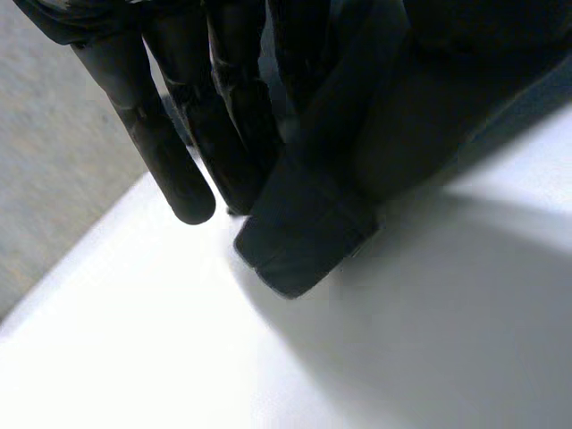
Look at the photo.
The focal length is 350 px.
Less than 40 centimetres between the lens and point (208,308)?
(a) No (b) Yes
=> (b)
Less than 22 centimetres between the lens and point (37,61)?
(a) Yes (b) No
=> (b)
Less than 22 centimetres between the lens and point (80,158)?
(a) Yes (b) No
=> (b)
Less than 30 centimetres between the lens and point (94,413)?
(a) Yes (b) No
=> (a)
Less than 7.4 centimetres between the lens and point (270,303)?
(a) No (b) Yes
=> (a)
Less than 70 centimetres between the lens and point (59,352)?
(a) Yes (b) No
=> (a)
